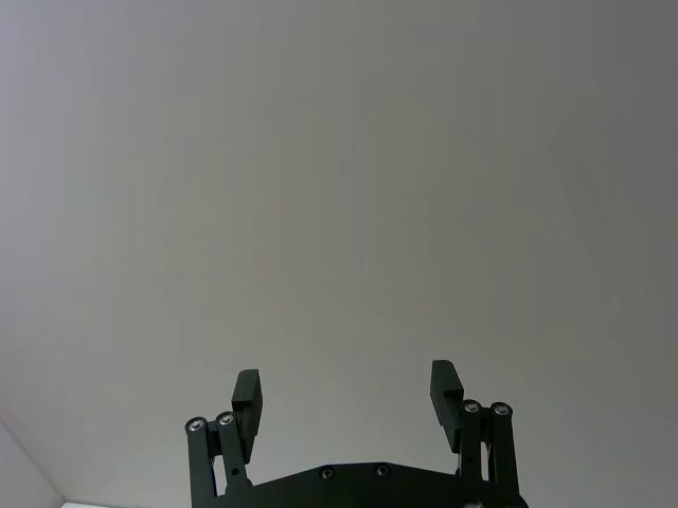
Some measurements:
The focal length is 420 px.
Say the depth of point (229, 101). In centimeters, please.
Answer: 25.4 centimeters
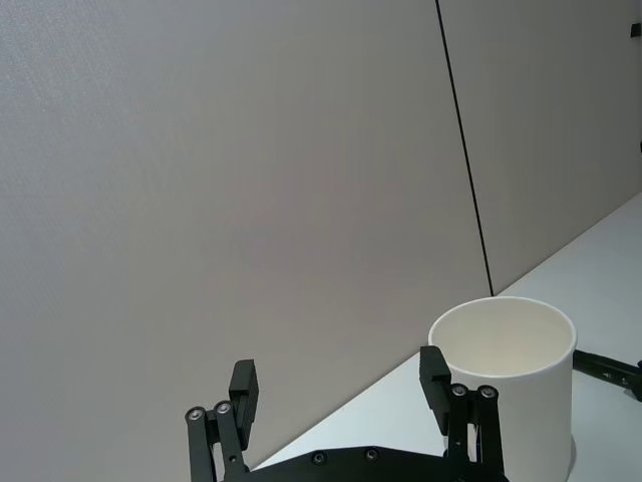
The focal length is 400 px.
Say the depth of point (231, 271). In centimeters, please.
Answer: 32.3 centimeters
